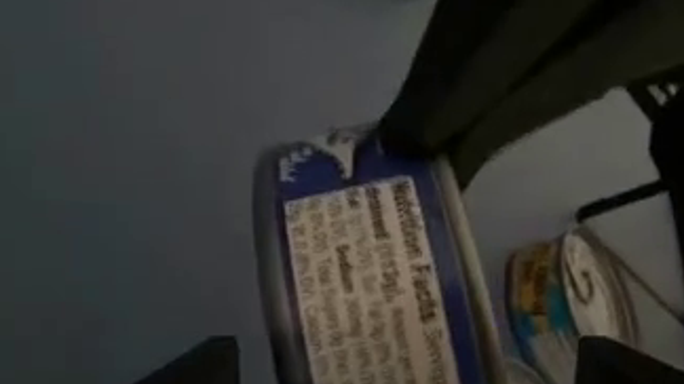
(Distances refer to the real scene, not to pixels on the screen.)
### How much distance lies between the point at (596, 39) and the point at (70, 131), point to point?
14.6 cm.

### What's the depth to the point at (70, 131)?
19.9 cm.

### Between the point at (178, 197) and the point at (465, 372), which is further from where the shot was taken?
The point at (178, 197).

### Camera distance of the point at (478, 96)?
11.3 cm.

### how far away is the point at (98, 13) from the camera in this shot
22.4 cm.

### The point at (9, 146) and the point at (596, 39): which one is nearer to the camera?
The point at (596, 39).

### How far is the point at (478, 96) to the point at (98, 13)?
15.5 cm.

